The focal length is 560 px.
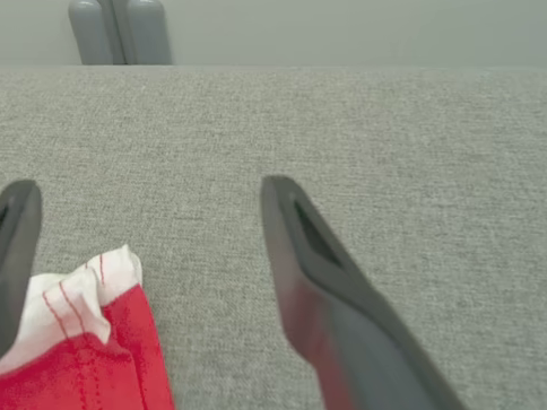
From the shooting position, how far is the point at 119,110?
0.839ft

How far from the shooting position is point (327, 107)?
0.26 m

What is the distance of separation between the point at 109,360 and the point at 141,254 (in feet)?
0.14

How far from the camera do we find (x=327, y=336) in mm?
82

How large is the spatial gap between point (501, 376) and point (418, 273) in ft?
0.12

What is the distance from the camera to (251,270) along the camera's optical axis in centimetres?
19.9

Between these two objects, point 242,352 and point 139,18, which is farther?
point 139,18

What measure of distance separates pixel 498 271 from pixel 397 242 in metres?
0.03

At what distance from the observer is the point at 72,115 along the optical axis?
0.25 meters

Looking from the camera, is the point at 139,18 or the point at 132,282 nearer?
the point at 132,282

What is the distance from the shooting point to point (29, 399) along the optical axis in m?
0.16

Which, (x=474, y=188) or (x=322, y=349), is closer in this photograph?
(x=322, y=349)

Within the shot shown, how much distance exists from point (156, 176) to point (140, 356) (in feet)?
0.27

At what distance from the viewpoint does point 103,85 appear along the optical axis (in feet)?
0.89

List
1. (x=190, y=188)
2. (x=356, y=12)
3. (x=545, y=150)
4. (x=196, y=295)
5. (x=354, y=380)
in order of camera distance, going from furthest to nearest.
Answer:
(x=356, y=12)
(x=545, y=150)
(x=190, y=188)
(x=196, y=295)
(x=354, y=380)

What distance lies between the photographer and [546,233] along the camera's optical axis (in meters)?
0.22

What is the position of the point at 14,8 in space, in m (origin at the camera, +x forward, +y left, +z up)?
(0.558, 0.283, 0.218)

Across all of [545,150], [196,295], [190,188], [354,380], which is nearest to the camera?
[354,380]

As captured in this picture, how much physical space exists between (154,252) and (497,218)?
120 millimetres

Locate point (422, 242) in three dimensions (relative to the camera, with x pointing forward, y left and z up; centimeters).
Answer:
(21.0, -4.9, -1.2)

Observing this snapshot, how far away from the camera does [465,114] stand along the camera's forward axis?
25.8 centimetres

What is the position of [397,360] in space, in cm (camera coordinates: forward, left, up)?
(7.7, -1.5, -1.9)

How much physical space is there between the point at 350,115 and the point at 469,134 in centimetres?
4.6
